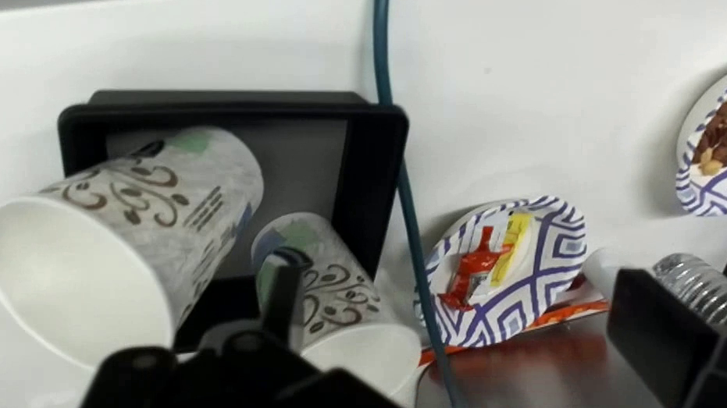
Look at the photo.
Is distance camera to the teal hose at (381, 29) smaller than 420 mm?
yep
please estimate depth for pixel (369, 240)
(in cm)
Roughly 35.8 cm from the viewpoint.
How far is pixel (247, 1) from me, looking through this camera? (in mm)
That's 309 mm.
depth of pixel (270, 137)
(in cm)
Pixel (270, 137) sits about 34.2 cm away.
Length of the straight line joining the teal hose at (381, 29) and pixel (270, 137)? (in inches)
~3.5 in
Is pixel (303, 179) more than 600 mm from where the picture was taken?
nope
